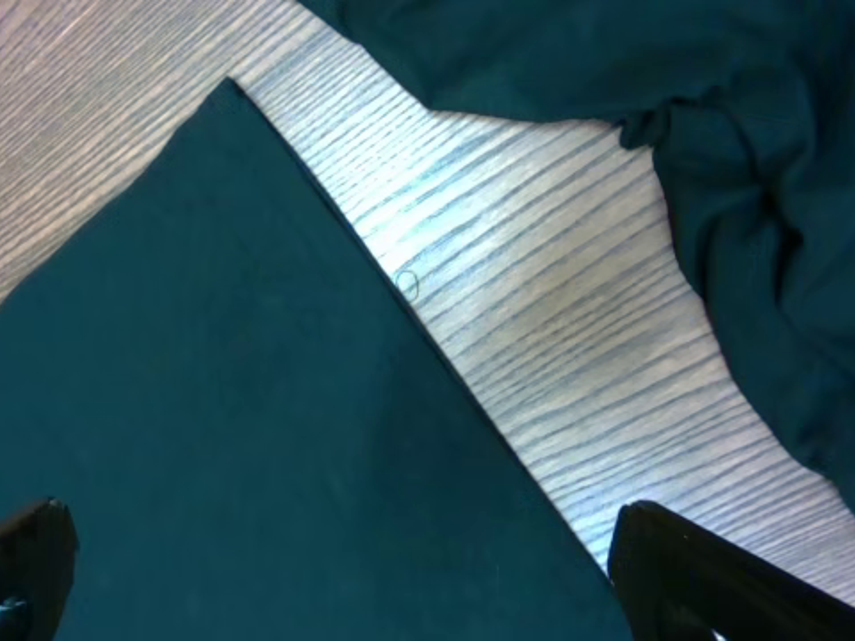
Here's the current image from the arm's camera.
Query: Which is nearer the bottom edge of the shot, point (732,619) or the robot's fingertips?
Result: Point (732,619) is closer to the bottom edge than the robot's fingertips.
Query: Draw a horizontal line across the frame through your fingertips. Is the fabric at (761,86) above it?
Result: Yes.
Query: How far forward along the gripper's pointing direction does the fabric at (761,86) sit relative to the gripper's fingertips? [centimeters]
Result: Approx. 16.5 cm.
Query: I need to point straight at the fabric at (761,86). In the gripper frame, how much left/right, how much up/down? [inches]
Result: It's 6.3 in to the right and 2.4 in up in the gripper's frame.
